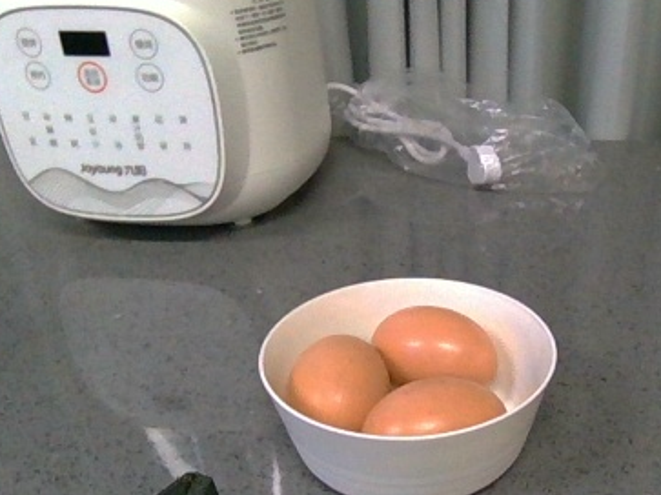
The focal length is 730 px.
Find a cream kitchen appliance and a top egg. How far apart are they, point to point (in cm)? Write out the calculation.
Cream kitchen appliance: pixel (153, 35), depth ≈ 41.8 cm
Top egg: pixel (425, 341), depth ≈ 31.0 cm
Gap in the image plane ≈ 23.8 cm
Depth gap = 41.8 - 31.0 = 10.8 cm
Straight-line distance = sqrt(gap in the image plane^2 + depth gap^2) = sqrt(23.8^2 + 10.8^2) = 26.1 cm
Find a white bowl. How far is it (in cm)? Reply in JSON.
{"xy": [436, 468], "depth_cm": 25.6}
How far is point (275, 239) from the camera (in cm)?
50.2
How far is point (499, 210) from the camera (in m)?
0.548
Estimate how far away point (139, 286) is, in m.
0.443
